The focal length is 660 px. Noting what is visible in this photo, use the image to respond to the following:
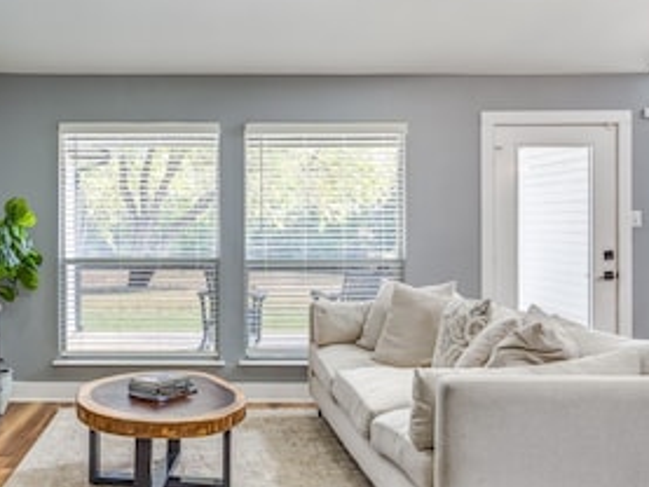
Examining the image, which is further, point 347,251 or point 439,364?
point 347,251

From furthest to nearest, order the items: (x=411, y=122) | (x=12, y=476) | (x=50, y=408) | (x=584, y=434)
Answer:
(x=411, y=122), (x=50, y=408), (x=12, y=476), (x=584, y=434)

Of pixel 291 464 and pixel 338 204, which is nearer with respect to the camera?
pixel 291 464

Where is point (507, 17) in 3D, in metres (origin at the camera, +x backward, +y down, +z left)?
(-4.64, -1.46, -1.11)

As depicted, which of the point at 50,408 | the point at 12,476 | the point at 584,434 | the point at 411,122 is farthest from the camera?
the point at 411,122

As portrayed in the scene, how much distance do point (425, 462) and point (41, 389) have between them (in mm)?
3158

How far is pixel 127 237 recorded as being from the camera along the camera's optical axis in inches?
184

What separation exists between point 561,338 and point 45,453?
2.62m

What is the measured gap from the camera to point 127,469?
3.25 metres

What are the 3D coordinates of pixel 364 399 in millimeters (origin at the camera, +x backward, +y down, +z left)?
(-3206, 728, -154)

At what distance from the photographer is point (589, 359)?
2566mm

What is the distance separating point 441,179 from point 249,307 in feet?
5.60

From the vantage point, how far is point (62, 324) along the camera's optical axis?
4.57 meters

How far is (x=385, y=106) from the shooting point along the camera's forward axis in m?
5.09

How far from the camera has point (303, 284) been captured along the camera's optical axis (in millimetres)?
4986

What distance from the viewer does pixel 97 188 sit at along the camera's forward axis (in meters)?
4.61

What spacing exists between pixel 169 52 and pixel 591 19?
276 cm

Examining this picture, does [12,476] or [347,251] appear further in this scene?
[347,251]

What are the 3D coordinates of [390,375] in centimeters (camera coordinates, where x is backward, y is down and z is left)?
(-355, 68, -30)

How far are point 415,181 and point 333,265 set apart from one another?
0.87m

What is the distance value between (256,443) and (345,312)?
3.55 feet

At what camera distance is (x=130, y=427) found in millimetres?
2582

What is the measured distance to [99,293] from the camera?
4636mm
